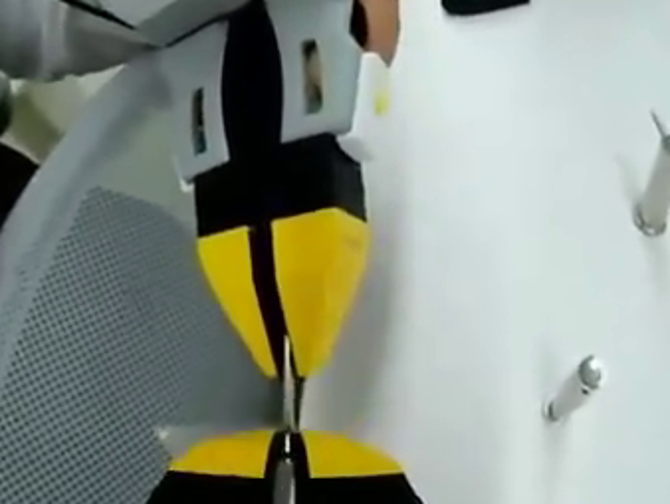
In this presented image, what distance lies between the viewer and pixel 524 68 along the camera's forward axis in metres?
0.323

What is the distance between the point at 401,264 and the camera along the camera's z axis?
25.5 centimetres

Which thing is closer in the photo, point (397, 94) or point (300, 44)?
point (300, 44)

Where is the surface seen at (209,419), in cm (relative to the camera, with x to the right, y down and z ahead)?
(-7.0, 9.8, 22.2)

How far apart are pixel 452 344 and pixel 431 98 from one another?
0.214 meters

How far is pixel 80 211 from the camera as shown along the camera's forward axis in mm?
194

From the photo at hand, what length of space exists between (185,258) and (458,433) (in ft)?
0.598

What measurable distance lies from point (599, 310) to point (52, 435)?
28.5cm

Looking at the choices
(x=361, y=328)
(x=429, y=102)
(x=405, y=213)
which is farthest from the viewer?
(x=429, y=102)

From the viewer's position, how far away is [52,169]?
185 mm

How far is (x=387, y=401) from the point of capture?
21.0 centimetres

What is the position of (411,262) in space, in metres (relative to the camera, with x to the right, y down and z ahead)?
(0.047, 0.007, 0.253)

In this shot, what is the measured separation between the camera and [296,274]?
11.2 cm

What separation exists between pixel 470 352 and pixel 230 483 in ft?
0.543

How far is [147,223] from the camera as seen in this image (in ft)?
0.737

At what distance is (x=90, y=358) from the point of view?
0.179 m

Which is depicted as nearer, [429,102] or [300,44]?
[300,44]

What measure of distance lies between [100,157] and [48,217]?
0.156 feet

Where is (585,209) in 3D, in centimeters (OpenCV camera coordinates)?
(16.2, -2.6, 23.3)

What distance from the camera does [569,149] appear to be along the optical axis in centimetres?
26.1

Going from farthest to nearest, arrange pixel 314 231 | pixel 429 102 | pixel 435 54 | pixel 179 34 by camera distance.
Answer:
pixel 435 54 > pixel 429 102 > pixel 179 34 > pixel 314 231

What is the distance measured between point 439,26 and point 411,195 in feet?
0.794
